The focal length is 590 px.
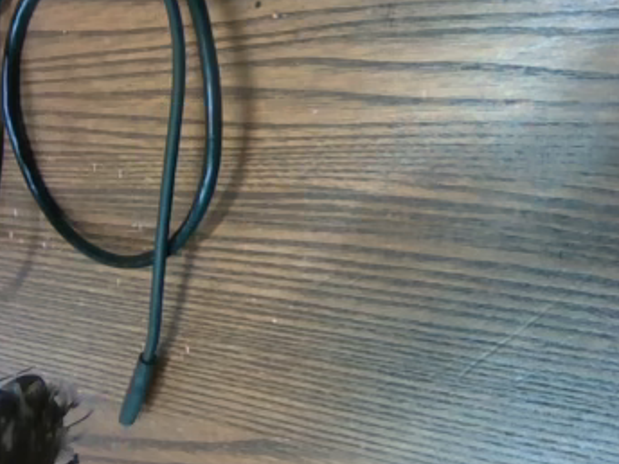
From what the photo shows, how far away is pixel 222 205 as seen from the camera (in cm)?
20.1

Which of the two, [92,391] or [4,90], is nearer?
[4,90]

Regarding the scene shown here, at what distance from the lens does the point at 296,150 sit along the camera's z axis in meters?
0.182

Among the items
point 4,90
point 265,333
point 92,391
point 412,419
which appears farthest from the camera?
point 92,391

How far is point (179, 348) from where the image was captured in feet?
0.744

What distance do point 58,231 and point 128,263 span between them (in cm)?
3.6

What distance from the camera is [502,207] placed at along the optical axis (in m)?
0.155

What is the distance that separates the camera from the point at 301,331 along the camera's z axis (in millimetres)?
197

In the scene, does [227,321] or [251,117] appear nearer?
[251,117]

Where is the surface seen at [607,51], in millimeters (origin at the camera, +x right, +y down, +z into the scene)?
(72, -44, 134)

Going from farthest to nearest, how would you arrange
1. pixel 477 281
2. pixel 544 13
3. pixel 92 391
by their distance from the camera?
pixel 92 391 > pixel 477 281 > pixel 544 13

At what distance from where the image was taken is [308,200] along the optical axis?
0.604ft

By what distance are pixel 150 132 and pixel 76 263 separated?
0.228ft

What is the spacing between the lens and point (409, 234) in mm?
170

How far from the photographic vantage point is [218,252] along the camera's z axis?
20.7 centimetres

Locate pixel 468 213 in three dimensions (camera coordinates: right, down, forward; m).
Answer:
(0.045, -0.005, 0.160)

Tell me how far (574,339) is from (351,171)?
78mm

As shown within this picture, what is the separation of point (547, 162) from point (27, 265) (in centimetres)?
21.5

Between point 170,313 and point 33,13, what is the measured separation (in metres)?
0.124

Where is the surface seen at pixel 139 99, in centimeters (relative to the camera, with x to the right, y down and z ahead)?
(-5.9, -4.7, 20.8)

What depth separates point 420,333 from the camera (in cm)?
17.6

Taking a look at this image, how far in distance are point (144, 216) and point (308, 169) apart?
2.83 inches

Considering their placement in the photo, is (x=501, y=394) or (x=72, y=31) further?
(x=72, y=31)
